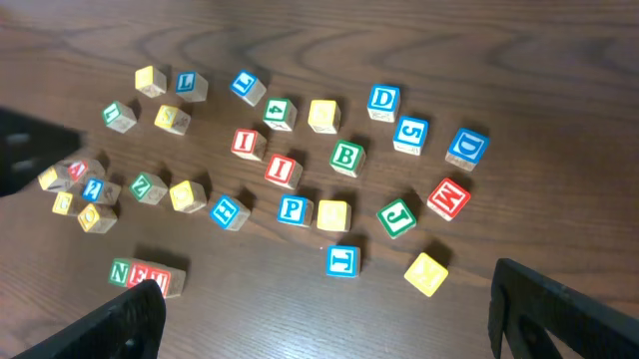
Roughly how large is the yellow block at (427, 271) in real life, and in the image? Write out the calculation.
Real size ≈ 2.9 cm
Endpoints: (416, 287), (435, 262)
Size in the image = sqrt((435 - 416)^2 + (287 - 262)^2) = 31 px
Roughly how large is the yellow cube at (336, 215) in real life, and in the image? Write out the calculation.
Real size ≈ 3.4 cm
Endpoints: (318, 215), (349, 215)
Size in the image = 349 - 318 = 31 px
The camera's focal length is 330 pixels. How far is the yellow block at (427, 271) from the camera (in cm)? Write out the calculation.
Distance = focal length * real size / size in the image = 330 * 2.9 / 31 = 30.9 cm
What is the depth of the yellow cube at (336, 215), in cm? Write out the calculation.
Distance = focal length * real size / size in the image = 330 * 3.4 / 31 = 36.2 cm
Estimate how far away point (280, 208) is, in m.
0.363
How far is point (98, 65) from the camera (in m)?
0.550
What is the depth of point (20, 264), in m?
0.494
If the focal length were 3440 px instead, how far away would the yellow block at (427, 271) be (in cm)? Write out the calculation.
Distance = focal length * real size / size in the image = 3440 * 2.9 / 31 = 321.8 cm
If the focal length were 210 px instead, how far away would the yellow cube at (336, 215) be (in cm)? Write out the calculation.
Distance = focal length * real size / size in the image = 210 * 3.4 / 31 = 23.0 cm
